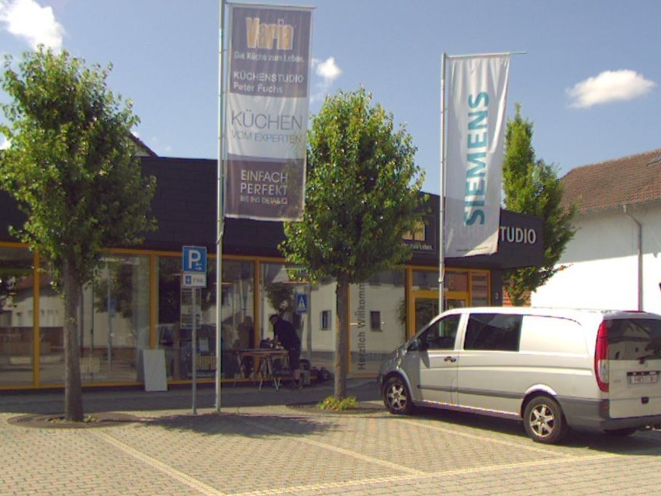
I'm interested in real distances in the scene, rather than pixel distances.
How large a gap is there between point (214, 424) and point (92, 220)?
3618mm

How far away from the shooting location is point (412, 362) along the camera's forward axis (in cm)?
1291

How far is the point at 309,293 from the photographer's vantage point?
29.5m

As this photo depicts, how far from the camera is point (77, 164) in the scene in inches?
433

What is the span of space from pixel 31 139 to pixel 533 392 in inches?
330

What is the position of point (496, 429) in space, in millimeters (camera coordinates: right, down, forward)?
(2453, 2588, 11300)

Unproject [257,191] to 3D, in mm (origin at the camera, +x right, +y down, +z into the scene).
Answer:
(-1290, -939, 13479)

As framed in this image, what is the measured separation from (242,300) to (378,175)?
870 centimetres

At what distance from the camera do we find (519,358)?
11136 mm

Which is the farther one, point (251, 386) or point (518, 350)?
point (251, 386)

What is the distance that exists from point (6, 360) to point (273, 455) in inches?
336

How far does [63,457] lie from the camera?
8.07 metres

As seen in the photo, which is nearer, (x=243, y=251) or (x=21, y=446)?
(x=21, y=446)

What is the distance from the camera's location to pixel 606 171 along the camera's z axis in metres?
35.3

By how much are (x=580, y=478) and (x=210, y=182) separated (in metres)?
9.81

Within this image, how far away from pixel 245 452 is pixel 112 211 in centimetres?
473

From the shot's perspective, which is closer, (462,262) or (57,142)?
(57,142)

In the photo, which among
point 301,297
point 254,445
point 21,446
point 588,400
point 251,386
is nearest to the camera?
point 21,446

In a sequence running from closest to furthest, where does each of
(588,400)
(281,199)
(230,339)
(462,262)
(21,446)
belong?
(21,446), (588,400), (281,199), (230,339), (462,262)

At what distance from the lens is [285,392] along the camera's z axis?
593 inches

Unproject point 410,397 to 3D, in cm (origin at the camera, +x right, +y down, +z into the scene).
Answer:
(137, 249, 1310)

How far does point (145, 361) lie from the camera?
1602 cm

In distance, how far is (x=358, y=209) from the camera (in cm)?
1397
